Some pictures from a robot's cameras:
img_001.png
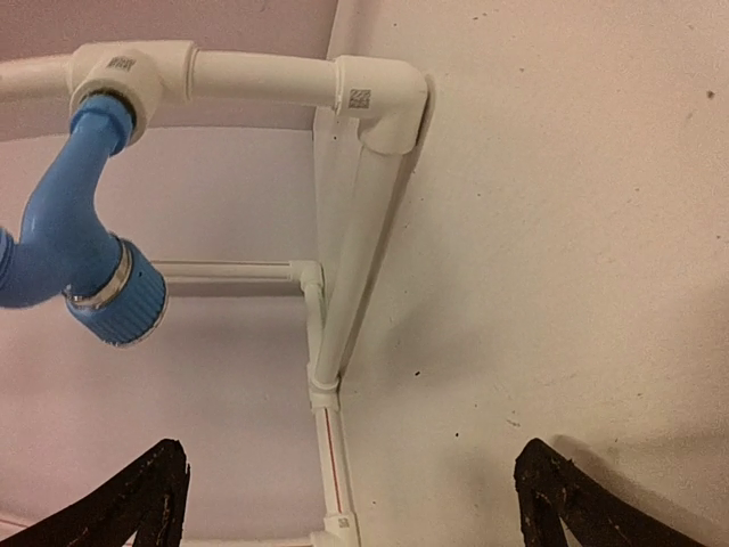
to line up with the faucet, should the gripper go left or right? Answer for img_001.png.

left

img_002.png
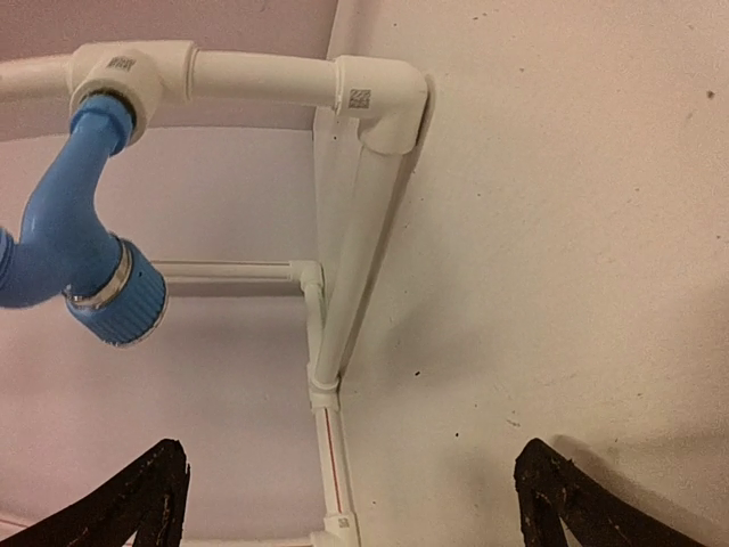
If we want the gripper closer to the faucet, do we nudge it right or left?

left

